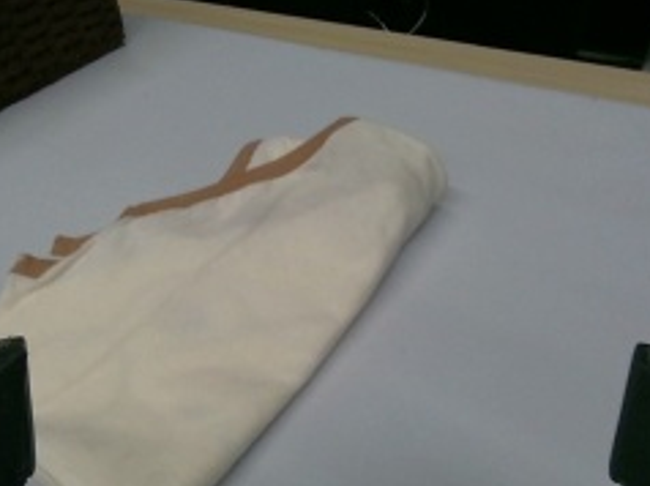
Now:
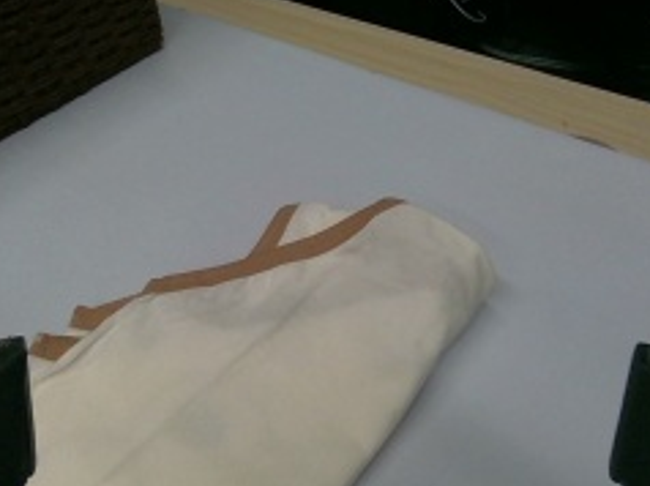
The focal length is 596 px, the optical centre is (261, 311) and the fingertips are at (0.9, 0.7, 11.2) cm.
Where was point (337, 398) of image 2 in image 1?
[310, 280]
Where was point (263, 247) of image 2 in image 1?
[232, 173]
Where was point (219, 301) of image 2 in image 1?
[193, 218]
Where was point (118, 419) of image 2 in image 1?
[103, 317]
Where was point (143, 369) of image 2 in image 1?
[124, 277]
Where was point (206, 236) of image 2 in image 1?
[176, 177]
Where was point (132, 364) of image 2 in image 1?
[113, 274]
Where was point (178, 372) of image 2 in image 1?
[158, 276]
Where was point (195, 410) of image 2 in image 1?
[175, 303]
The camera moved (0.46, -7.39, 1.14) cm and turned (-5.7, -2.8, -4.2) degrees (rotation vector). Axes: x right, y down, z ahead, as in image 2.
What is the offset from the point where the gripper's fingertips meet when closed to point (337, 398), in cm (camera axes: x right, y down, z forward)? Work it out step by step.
Same point in image 1: (310, 280)
Lens distortion: small
Corrected for the turn = (310, 280) rotated by (5.7, 2.8, 4.2) degrees = (344, 225)
Parallax in y = 225 - 398 = -173 px
Pixels from centre = 225 - 311 = -86 px
Depth = (focal length * move down - pixels from centre * move ahead) / parallax = (596 * (-7.39) - (-86) * 1.14) / (-173) = (-4404.44 - (-98.04)) / (-173) = -4306.4 / (-173) = 24.9 cm
Right of the camera = (x - centre x) * depth / focal length = (337 - 261) * 24.9 / 596 = 3.2 cm
Down from the camera = (y - centre y) * depth / focal length = (398 - 311) * 24.9 / 596 = 3.6 cm
From the fingertips = (right, down, depth) - fingertips = (3.2, 3.6, 24.9) - (0.9, 0.7, 11.2) = (2.3, 2.9, 13.7) cm
Is that point where the fingertips would close? no
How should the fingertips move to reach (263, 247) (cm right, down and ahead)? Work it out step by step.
Same point in image 1: (232, 173)
Lens distortion: small
Corrected for the turn = (232, 173) rotated by (5.7, 2.8, 4.2) degrees = (273, 108)
Parallax in y = 108 - 247 = -139 px
Pixels from centre = 108 - 311 = -203 px
Depth = (focal length * move down - pixels from centre * move ahead) / parallax = (596 * (-7.39) - (-203) * 1.14) / (-139) = (-4404.44 - (-231.42)) / (-139) = -4173.02 / (-139) = 30.0 cm
Right of the camera = (x - centre x) * depth / focal length = (263 - 261) * 30.0 / 596 = 0.1 cm
Down from the camera = (y - centre y) * depth / focal length = (247 - 311) * 30.0 / 596 = -3.2 cm
From the fingertips = (right, down, depth) - fingertips = (0.1, -3.2, 30.0) - (0.9, 0.7, 11.2) = (-0.8, -3.9, 18.8) cm
Is that point where the fingertips would close? no
